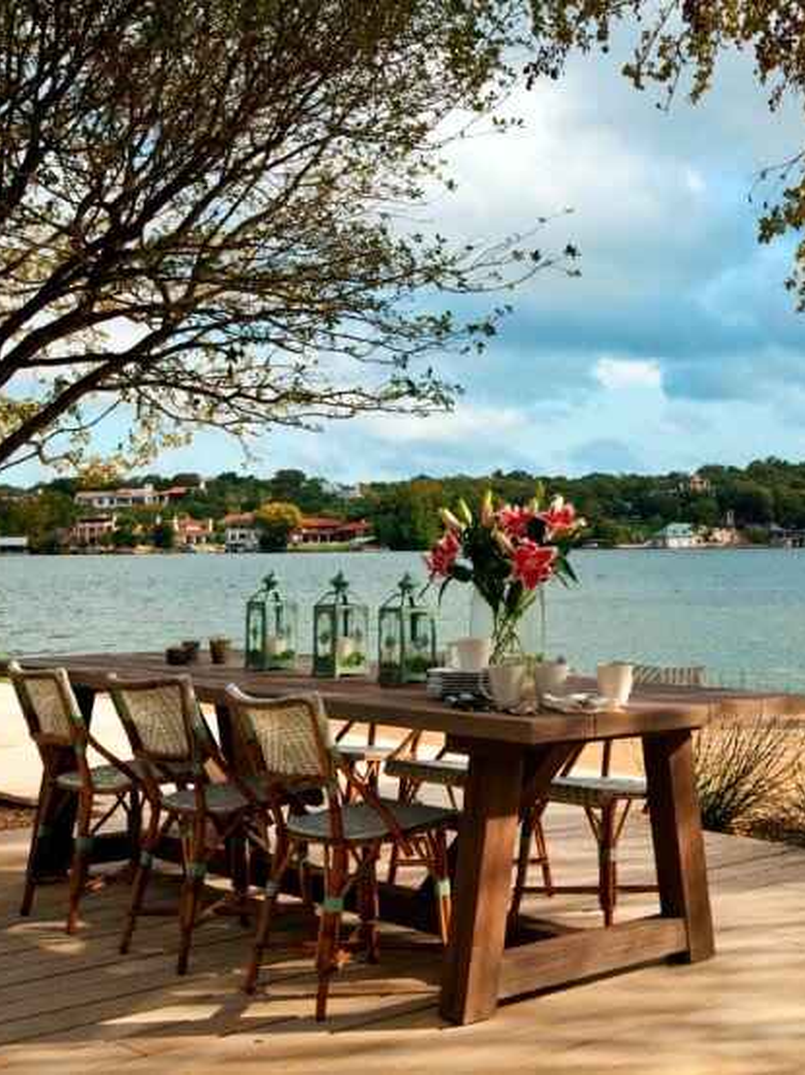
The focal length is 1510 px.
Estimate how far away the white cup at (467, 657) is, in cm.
405.5
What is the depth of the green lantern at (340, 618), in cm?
462.9
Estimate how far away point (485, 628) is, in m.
4.102
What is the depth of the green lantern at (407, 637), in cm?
437.1
